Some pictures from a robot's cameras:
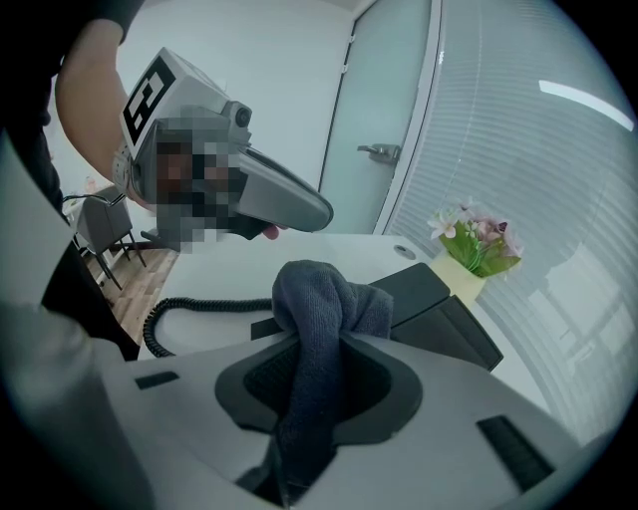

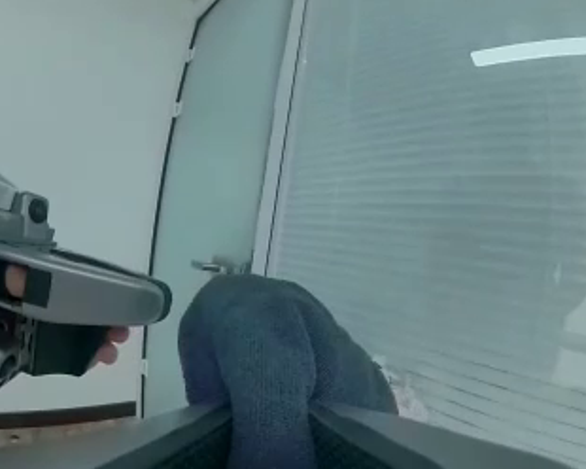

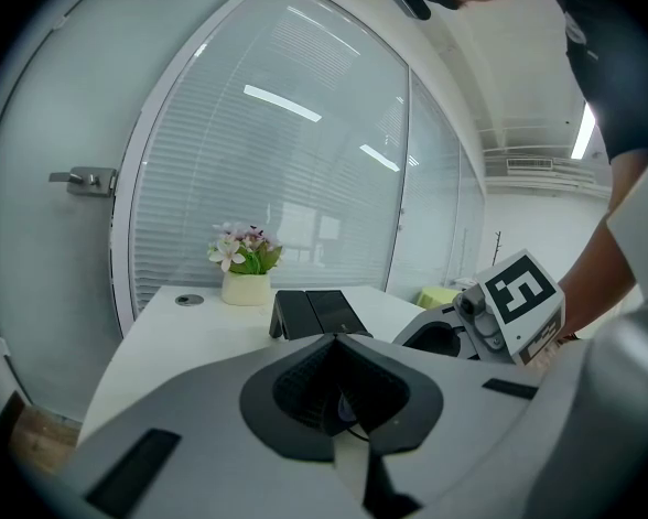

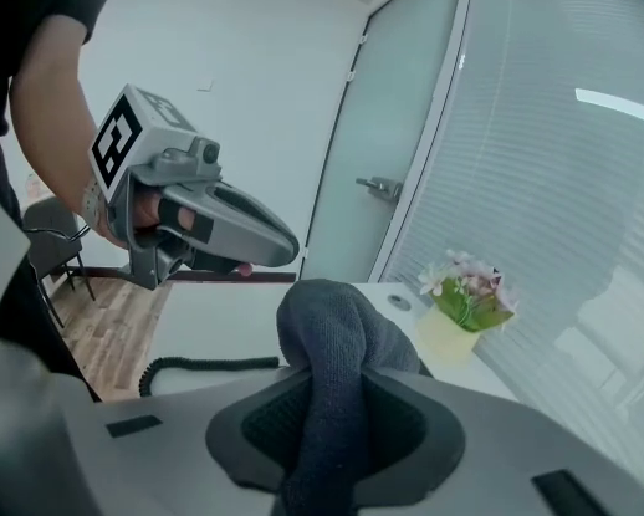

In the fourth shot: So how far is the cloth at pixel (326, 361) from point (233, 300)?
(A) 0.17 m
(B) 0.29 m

B

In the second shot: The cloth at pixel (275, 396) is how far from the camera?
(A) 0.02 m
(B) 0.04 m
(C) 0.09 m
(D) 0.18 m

C

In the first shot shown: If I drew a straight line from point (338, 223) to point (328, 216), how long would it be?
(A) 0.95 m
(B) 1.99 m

A

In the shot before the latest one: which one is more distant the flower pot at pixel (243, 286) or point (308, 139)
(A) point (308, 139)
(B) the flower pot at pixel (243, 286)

A

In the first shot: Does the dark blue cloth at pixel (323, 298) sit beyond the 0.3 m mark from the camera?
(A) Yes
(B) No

B

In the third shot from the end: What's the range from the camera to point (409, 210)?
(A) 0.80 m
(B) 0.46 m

B

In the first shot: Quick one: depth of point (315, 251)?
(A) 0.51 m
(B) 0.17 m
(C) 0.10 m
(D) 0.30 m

D

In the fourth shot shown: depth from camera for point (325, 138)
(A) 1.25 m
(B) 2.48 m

A

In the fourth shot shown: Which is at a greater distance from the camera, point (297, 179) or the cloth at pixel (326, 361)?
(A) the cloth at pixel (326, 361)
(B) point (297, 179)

B

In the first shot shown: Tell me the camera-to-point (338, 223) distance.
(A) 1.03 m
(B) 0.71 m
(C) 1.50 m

A

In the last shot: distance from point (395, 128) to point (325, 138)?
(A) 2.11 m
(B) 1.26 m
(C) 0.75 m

C

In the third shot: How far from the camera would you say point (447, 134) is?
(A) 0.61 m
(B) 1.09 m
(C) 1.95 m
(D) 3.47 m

B

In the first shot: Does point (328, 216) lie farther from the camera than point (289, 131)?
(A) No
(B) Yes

A

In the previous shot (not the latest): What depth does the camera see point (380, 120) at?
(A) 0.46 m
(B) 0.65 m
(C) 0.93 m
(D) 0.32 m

B

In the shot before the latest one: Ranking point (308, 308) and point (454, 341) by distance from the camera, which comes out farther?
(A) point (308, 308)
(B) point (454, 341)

A

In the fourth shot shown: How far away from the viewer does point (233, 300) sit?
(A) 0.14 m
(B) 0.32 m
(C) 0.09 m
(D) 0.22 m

B

